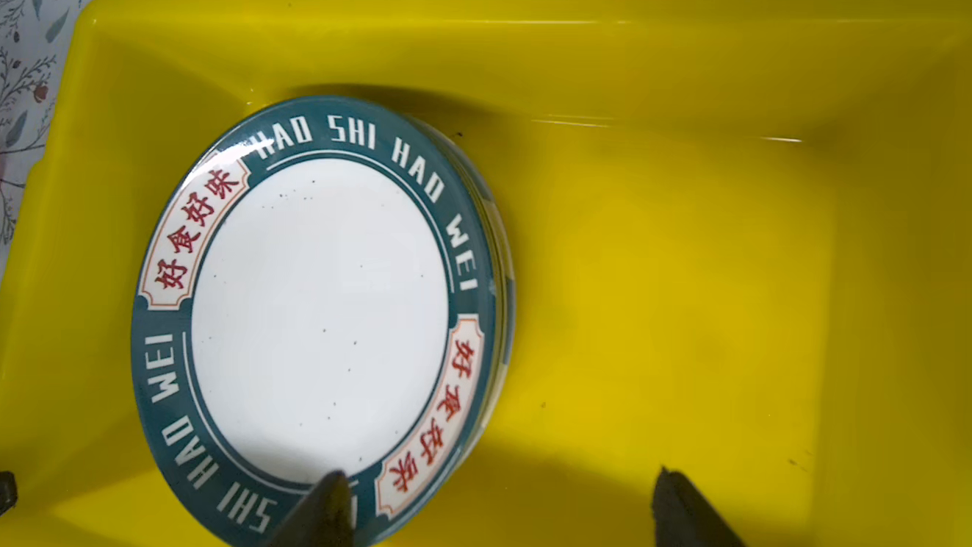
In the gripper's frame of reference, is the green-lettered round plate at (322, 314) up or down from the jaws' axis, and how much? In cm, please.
5.8 centimeters down
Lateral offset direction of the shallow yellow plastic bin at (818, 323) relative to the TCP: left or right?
right
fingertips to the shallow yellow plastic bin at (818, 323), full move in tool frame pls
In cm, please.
13.7 centimeters right, 4.6 centimeters down and 10.7 centimeters forward
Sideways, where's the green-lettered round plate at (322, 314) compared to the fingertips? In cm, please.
8.5 centimeters left
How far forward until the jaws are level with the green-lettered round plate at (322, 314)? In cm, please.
13.2 centimeters
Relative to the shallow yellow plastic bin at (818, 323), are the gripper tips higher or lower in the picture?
lower
